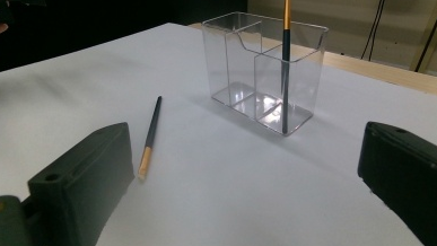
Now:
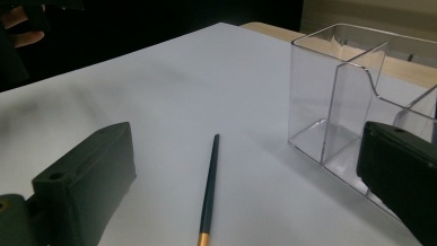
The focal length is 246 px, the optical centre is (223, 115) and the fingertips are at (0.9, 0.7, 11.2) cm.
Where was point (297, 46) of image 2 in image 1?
[205, 26]
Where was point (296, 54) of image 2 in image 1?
[206, 34]
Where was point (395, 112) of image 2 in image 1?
[254, 56]
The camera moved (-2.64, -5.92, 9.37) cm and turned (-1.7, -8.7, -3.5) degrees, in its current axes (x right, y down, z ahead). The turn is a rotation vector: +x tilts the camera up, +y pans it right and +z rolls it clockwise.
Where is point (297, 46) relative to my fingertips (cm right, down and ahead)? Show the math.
Same point in image 1: (205, 26)
Lens distortion: small
Corrected for the turn = (205, 26) rotated by (1.7, 8.7, 3.5) degrees = (248, 18)
Disparity in x = 248 - 297 = -49 px
Pixels from centre = 248 - 223 = 25 px
Depth = (focal length * move right - pixels from centre * move ahead) / disparity = (246 * (-2.64) - 25 * 9.37) / (-49) = (-649.44 - 234.25) / (-49) = -883.69 / (-49) = 18.0 cm
Right of the camera = (x - centre x) * depth / focal length = (297 - 223) * 18.0 / 246 = 5.4 cm
Down from the camera = (y - centre y) * depth / focal length = (46 - 115) * 18.0 / 246 = -5.0 cm
From the fingertips = (right, down, depth) - fingertips = (5.4, -5.0, 18.0) - (0.9, 0.7, 11.2) = (4.5, -5.7, 6.8) cm
If I closed now, would that point be between the fingertips? no
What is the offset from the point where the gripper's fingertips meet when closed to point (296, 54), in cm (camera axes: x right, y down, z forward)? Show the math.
Same point in image 1: (206, 34)
Lens distortion: small
Corrected for the turn = (206, 34) rotated by (1.7, 8.7, 3.5) degrees = (249, 26)
Disparity in x = 249 - 296 = -47 px
Pixels from centre = 249 - 223 = 26 px
Depth = (focal length * move right - pixels from centre * move ahead) / disparity = (246 * (-2.64) - 26 * 9.37) / (-47) = (-649.44 - 243.62) / (-47) = -893.06 / (-47) = 19.0 cm
Right of the camera = (x - centre x) * depth / focal length = (296 - 223) * 19.0 / 246 = 5.6 cm
Down from the camera = (y - centre y) * depth / focal length = (54 - 115) * 19.0 / 246 = -4.7 cm
From the fingertips = (right, down, depth) - fingertips = (5.6, -4.7, 19.0) - (0.9, 0.7, 11.2) = (4.7, -5.4, 7.8) cm
If I closed now, would that point be between the fingertips? no
